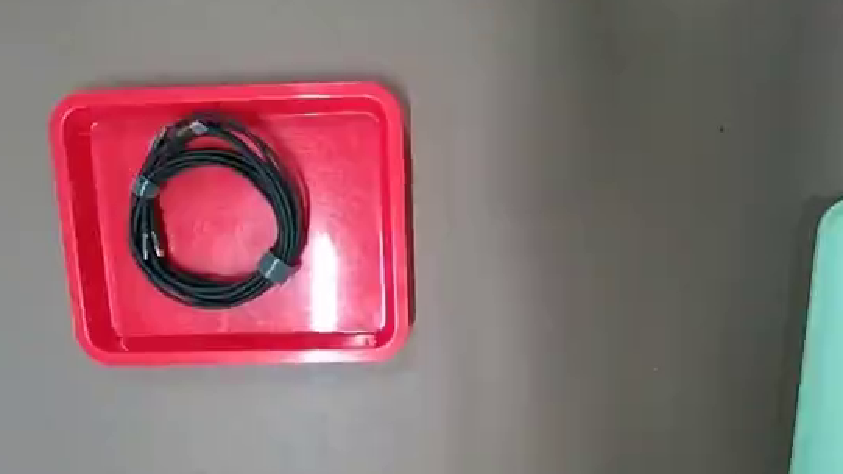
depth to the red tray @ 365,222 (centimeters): 60.0
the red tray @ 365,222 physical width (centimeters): 33.8
